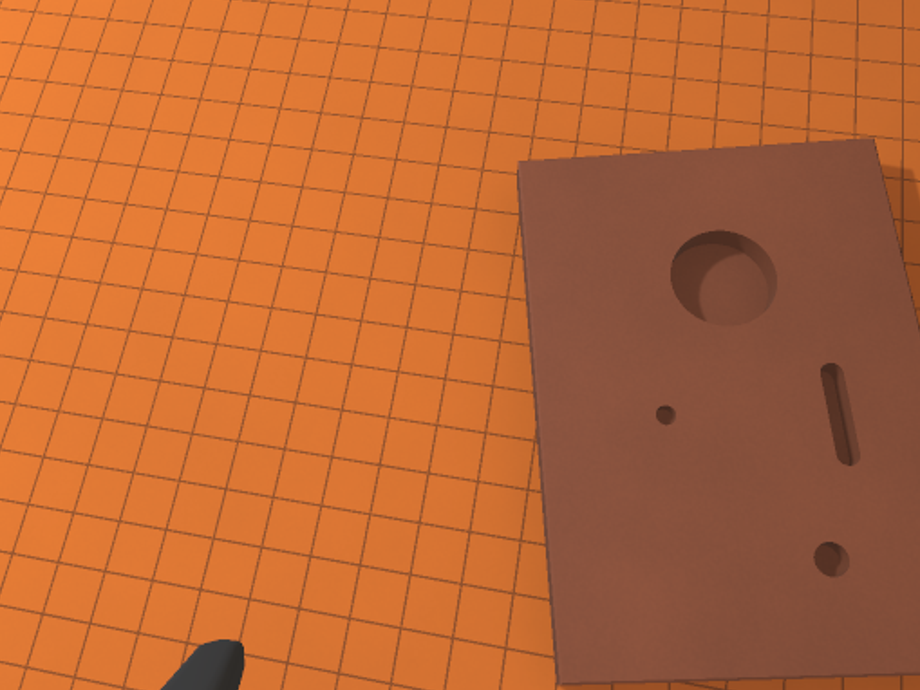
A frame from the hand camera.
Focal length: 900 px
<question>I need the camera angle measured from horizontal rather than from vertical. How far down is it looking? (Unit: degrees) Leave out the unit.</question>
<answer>71</answer>
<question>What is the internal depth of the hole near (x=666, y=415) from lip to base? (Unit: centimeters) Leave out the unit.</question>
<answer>0.3</answer>
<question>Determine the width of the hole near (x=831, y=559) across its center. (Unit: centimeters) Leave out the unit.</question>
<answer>0.7</answer>
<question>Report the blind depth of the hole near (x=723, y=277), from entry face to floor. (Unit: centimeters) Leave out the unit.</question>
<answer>0.7</answer>
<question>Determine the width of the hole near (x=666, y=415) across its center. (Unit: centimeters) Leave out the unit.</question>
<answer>0.4</answer>
